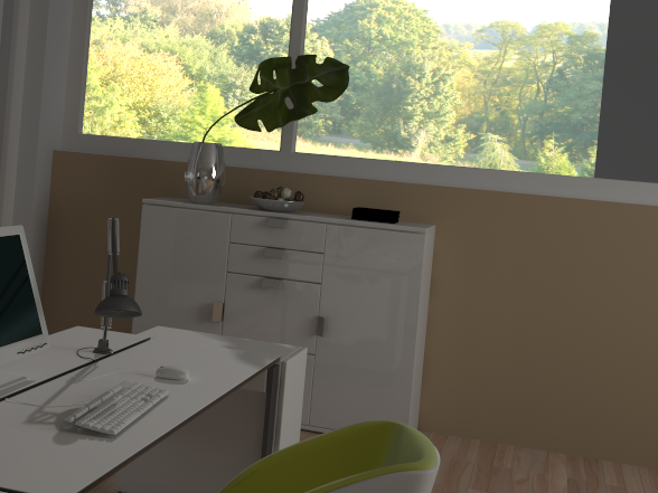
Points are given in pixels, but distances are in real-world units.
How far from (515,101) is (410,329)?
1343mm

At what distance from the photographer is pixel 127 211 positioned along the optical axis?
565 cm

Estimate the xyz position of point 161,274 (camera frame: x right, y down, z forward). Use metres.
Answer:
(-0.89, 0.15, 5.23)

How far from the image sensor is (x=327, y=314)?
504 cm

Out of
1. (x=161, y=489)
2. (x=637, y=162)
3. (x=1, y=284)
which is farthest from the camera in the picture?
(x=637, y=162)

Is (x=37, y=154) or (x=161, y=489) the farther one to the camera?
(x=37, y=154)

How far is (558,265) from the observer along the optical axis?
5.15 m

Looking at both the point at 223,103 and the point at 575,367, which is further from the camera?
the point at 223,103

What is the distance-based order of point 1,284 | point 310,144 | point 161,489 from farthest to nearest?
point 310,144
point 161,489
point 1,284

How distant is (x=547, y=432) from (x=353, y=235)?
1429mm

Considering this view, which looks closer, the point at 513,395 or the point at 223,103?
the point at 513,395

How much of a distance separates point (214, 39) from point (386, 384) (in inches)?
85.5

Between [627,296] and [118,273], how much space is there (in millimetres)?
3036

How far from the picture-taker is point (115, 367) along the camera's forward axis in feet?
10.2

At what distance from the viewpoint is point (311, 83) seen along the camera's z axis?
16.8ft

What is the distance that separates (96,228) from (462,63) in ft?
7.53

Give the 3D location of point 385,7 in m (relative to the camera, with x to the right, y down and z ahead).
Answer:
(0.31, -1.31, 5.34)

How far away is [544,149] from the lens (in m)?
5.22

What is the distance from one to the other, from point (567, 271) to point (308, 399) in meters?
1.48

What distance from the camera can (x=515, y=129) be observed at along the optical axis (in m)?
5.25

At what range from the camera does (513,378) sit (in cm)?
524

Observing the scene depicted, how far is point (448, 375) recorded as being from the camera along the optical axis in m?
5.31

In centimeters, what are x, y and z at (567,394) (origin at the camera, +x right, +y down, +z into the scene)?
(121, 74, 518)
